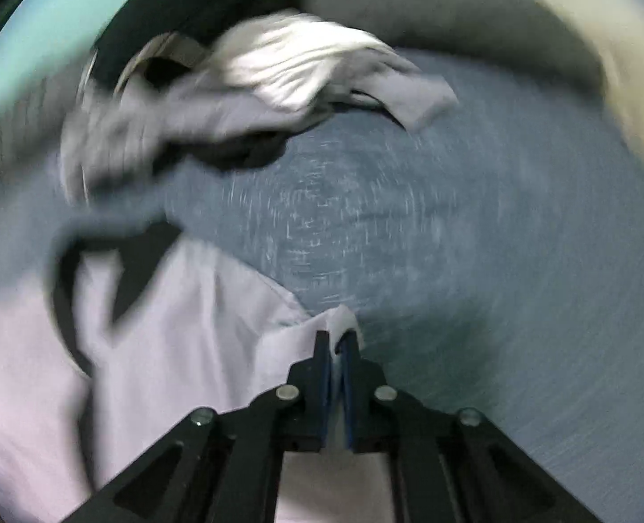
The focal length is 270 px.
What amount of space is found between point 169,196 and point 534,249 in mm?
367

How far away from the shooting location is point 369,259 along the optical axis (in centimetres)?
20.3

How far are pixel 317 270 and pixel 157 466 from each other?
166 mm

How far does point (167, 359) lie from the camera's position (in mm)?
148

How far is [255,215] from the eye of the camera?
0.227 metres

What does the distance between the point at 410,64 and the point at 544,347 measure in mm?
360

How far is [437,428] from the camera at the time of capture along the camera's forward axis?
64mm

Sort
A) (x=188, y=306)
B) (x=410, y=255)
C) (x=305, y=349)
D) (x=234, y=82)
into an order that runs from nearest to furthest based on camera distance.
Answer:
(x=305, y=349) → (x=188, y=306) → (x=410, y=255) → (x=234, y=82)

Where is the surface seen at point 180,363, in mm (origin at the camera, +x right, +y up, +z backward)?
(-90, -63, -147)

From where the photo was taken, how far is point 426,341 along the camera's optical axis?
172 millimetres

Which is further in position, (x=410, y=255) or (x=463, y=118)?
(x=463, y=118)

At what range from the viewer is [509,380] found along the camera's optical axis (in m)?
0.152

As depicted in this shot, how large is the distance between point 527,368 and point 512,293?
6.4 cm

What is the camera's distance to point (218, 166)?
9.96 inches

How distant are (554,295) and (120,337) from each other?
0.364 metres

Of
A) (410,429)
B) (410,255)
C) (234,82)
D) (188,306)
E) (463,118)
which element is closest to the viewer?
(410,429)

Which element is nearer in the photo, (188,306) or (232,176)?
(188,306)

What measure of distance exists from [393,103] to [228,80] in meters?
0.190

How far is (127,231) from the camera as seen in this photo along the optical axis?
226 millimetres

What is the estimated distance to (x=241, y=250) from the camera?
21.2cm

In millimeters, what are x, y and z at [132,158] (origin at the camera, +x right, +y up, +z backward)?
(-198, 108, -217)

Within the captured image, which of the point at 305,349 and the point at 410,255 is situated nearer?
the point at 305,349

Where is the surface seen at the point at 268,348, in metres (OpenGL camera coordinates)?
(-0.030, -0.048, -0.145)
